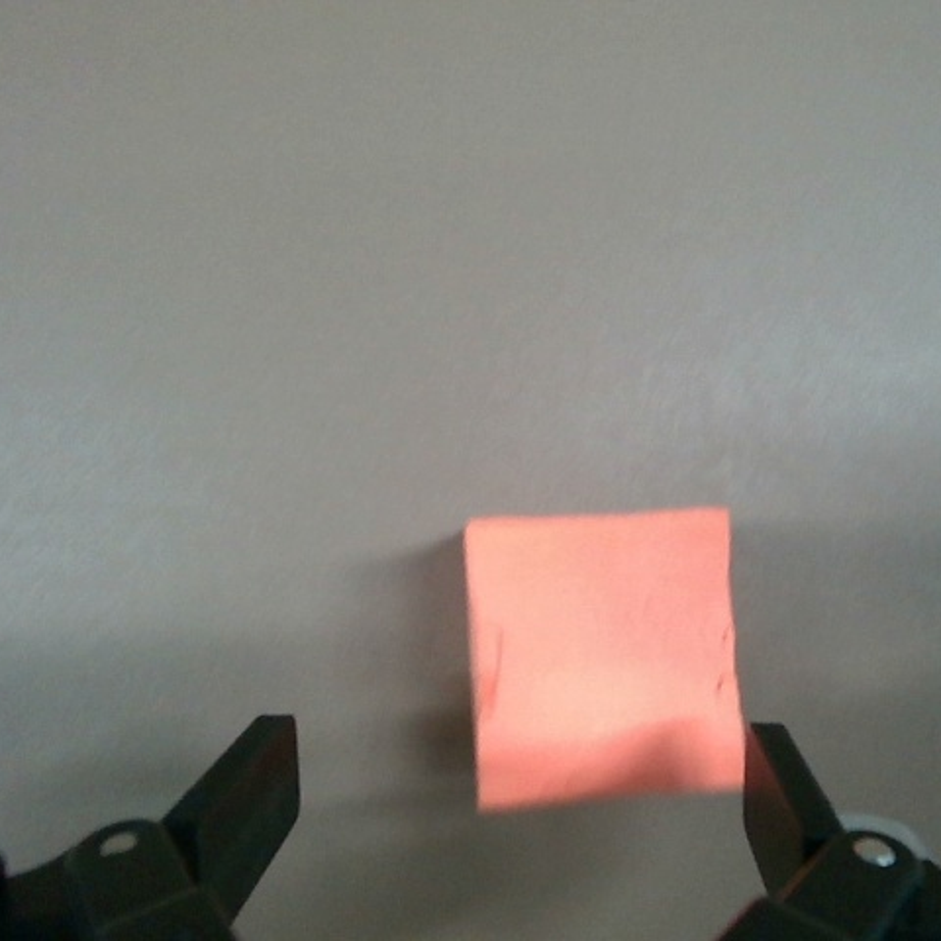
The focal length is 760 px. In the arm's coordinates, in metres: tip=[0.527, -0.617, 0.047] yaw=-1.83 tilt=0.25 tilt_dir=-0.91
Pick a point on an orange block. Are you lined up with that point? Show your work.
Orange block: pixel (600, 626)
Going straight down, the gripper lands at: (523, 766)
Offset right in the image ~ 0.018 m
Offset up in the image ~ 0.030 m
Image right, in the arm's axes = (cos(yaw), sin(yaw)) = (cos(-1.83), sin(-1.83)) = (-0.256, -0.967)
Image up, in the arm's axes = (-sin(yaw), cos(yaw)) = (0.967, -0.256)
Move = offset right * image right + offset up * image up = 0.018 * (-0.256, -0.967) + 0.030 * (0.967, -0.256) = (0.024, -0.025) m
Goal = tip + move = (0.527, -0.617) + (0.024, -0.025) = (0.551, -0.642) m
Length of the move = sqrt(0.024**2 + (-0.025)**2) = 0.035 m
Lined up (within 0.02 m)? 0.035 >= 0.02, so no
